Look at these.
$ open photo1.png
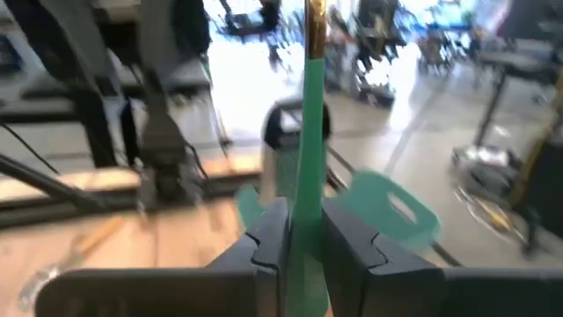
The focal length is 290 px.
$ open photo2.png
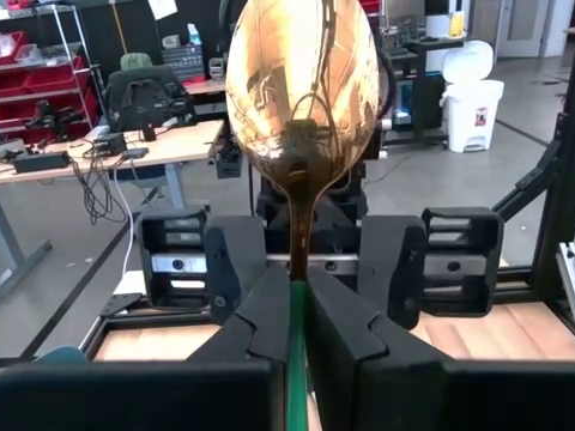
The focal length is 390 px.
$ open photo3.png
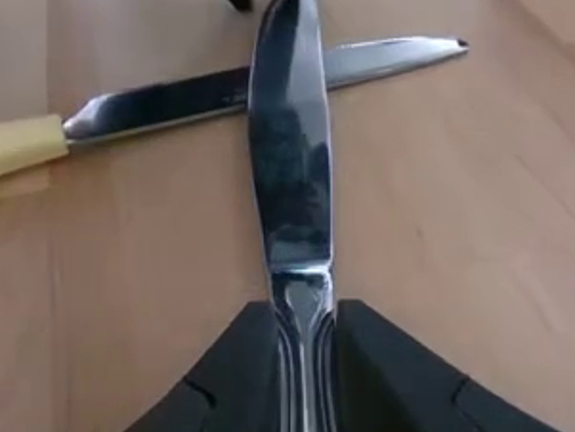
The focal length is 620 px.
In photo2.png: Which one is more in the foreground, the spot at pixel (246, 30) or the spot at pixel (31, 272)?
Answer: spot at pixel (246, 30)
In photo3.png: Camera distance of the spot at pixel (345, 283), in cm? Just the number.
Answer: 9.4
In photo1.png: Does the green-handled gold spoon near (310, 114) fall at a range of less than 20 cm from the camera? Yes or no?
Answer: Yes.
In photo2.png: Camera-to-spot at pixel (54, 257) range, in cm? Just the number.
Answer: 272.5
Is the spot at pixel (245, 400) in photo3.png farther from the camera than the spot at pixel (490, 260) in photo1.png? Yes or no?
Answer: No.
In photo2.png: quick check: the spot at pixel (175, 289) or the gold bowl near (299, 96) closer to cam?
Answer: gold bowl near (299, 96)
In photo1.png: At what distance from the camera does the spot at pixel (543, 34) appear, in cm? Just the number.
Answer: 196.0
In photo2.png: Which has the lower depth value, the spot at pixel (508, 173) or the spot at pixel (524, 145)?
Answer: spot at pixel (508, 173)
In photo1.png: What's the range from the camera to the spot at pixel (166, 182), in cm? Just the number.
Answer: 56.3
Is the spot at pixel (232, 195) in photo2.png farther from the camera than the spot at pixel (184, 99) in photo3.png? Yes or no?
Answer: Yes.
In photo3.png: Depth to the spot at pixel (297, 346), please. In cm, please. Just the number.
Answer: 8.7
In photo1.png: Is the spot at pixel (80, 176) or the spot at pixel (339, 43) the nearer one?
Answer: spot at pixel (80, 176)
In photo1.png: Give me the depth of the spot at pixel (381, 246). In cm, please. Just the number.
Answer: 6.7
